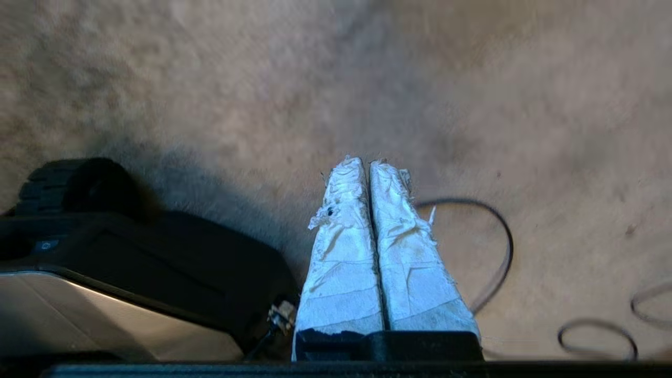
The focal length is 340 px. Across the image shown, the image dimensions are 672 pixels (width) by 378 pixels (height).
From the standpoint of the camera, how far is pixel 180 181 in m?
0.480

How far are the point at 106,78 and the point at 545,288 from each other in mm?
744

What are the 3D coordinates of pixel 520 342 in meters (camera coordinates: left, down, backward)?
(-0.362, 0.300, -0.666)

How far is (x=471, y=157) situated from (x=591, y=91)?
0.163 m

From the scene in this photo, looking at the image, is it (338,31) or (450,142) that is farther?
(450,142)

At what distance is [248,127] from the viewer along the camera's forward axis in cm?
44.1

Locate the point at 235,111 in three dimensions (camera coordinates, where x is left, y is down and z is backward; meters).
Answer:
(0.130, -0.102, -0.431)

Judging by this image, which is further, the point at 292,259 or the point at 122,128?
the point at 292,259

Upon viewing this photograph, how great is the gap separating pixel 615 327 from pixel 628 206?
0.968 feet

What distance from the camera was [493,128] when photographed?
1.457ft

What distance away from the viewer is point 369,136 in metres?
0.448

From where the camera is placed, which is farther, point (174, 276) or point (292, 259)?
point (292, 259)

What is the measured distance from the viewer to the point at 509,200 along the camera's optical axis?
499mm

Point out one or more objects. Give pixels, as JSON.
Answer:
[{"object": "black cable", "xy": [510, 245]}]

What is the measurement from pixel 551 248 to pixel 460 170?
8.94 inches

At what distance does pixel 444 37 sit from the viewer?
1.280ft

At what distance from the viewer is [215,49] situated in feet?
1.295

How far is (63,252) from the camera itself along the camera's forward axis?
26.4 centimetres
